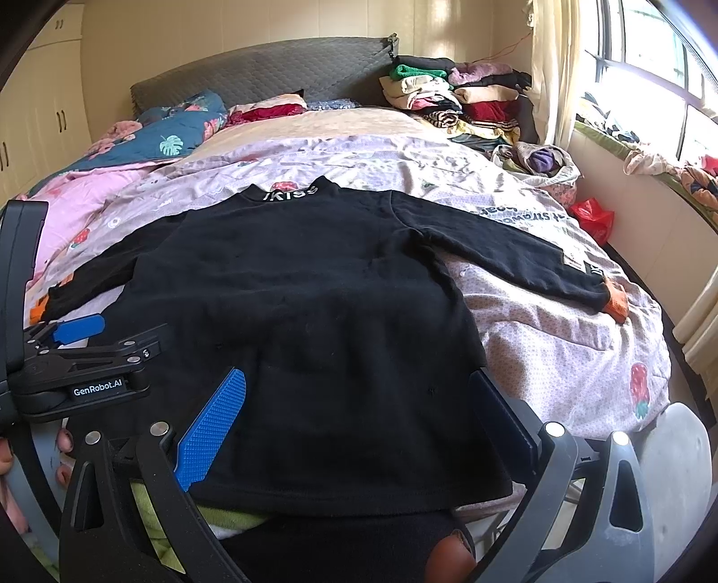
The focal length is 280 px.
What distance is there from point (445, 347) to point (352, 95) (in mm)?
2081

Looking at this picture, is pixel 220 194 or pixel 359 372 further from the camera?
pixel 220 194

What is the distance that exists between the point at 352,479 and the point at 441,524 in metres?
0.075

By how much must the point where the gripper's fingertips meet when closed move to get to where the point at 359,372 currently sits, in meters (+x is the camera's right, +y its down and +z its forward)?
(0.001, 0.025, 0.082)

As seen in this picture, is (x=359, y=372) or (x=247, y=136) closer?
(x=359, y=372)

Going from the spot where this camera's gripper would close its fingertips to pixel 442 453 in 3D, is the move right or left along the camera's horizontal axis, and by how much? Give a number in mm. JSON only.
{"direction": "right", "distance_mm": 62}

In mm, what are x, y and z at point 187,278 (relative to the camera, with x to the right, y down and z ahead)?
(-194, -19, 274)

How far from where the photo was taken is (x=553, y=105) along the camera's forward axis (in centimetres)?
106.1

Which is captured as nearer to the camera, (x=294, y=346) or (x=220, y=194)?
(x=294, y=346)

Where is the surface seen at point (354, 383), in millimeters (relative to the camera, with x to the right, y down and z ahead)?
(-1, 69, 206)

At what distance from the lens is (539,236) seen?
1.206ft

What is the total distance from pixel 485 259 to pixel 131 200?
81.4 centimetres

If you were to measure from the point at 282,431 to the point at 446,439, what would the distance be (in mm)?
122

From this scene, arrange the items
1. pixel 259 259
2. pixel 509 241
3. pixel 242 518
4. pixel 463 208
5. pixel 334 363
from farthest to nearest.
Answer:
pixel 463 208
pixel 509 241
pixel 259 259
pixel 334 363
pixel 242 518

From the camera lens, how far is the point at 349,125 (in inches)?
41.44

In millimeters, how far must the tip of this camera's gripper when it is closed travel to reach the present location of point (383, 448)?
89

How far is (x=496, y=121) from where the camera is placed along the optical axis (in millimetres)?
1357

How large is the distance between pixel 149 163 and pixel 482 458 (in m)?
1.240

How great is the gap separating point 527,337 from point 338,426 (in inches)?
7.40

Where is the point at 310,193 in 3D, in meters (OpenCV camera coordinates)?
(-0.079, -0.172, 0.444)

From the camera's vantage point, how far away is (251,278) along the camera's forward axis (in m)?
0.284

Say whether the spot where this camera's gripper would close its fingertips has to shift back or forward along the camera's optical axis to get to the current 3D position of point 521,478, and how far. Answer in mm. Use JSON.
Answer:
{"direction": "back", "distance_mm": 71}

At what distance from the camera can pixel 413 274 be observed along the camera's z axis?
0.287 meters

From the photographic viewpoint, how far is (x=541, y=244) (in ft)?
1.101

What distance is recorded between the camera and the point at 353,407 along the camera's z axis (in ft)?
0.637

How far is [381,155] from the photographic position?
2.037 ft

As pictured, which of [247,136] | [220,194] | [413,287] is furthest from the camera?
[247,136]
